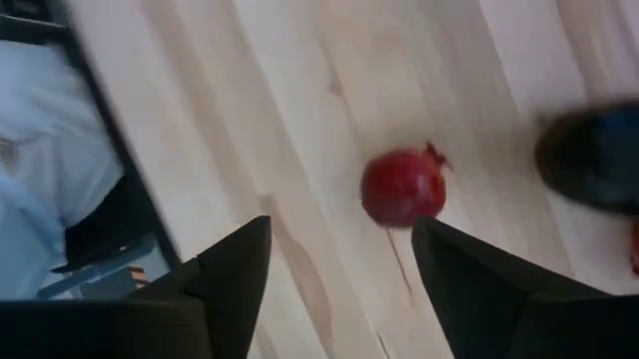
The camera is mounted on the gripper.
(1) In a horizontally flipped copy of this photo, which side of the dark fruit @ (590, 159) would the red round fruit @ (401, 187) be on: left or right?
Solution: right
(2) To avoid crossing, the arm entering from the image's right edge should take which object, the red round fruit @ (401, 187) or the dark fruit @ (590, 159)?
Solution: the dark fruit
